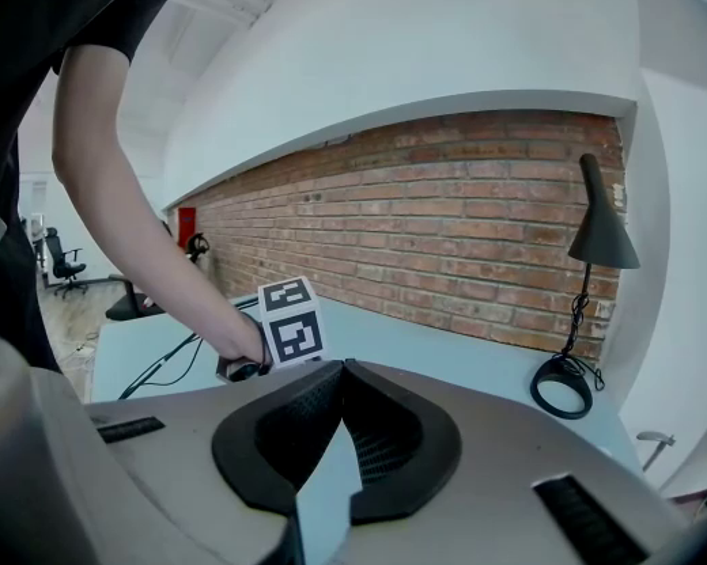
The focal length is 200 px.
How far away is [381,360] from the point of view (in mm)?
485

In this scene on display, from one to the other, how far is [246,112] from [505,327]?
155.4 centimetres

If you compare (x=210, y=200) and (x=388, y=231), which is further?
(x=210, y=200)

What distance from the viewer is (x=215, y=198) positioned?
4.854 feet

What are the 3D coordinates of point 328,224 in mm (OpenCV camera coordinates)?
(-104, -238, 822)

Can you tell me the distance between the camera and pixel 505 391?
35.1 cm

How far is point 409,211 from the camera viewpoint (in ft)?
2.048

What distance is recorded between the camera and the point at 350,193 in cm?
73.7

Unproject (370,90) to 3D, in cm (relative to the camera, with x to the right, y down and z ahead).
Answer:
(5.8, -58.0, 46.7)

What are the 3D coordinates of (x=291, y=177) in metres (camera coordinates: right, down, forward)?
(-0.304, -0.514, 0.901)

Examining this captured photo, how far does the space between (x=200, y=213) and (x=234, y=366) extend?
7.418 feet

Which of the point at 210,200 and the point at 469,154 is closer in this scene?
the point at 469,154

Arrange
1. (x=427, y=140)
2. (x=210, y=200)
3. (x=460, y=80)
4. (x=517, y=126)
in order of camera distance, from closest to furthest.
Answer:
1. (x=460, y=80)
2. (x=517, y=126)
3. (x=427, y=140)
4. (x=210, y=200)

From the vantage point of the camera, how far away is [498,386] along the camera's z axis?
1.211ft

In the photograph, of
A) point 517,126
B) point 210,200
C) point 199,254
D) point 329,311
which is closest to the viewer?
point 517,126

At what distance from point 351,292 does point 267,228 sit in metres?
0.642

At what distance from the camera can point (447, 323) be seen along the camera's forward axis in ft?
2.042

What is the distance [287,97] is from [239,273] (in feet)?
3.760

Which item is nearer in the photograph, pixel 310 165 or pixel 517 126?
pixel 517 126

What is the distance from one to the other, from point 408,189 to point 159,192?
4.531 metres

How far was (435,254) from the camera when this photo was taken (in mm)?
608

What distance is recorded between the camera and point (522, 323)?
0.496m

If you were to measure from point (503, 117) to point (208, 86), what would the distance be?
253.7cm
